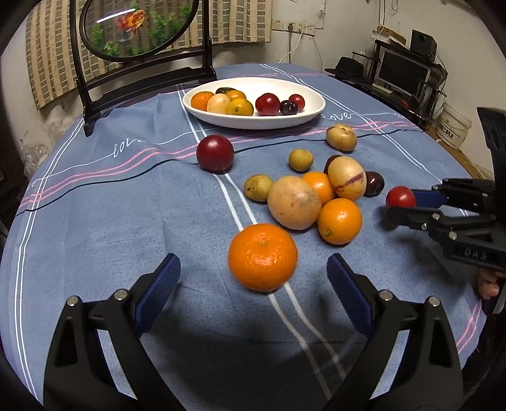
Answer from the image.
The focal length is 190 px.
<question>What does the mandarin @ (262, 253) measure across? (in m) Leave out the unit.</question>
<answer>0.044</answer>
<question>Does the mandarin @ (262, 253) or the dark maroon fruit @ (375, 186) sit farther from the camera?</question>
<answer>dark maroon fruit</answer>
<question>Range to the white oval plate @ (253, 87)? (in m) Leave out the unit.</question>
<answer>0.384</answer>
